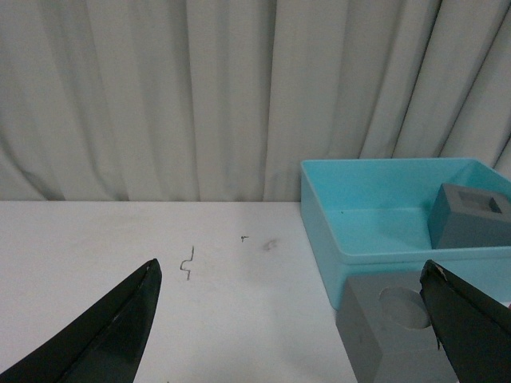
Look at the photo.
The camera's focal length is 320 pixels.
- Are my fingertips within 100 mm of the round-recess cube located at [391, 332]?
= Nope
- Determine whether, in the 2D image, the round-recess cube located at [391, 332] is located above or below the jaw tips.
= Below
